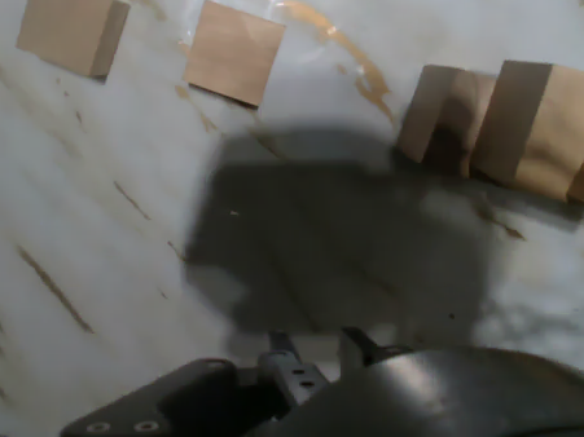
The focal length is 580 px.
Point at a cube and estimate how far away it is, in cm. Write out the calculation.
Pixel: (236, 43)
Edge pixels: (219, 92), (245, 12)
Apparent size = √((245 − 219)² + (92 − 12)²) = 84 px
Actual size ≈ 4.9 cm
Distance from the camera = focal length × actual size / apparent size = 580 × 4.9 / 84 = 33.8 cm
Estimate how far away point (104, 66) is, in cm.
38.3
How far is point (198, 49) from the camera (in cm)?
35.3
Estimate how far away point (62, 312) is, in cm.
45.7
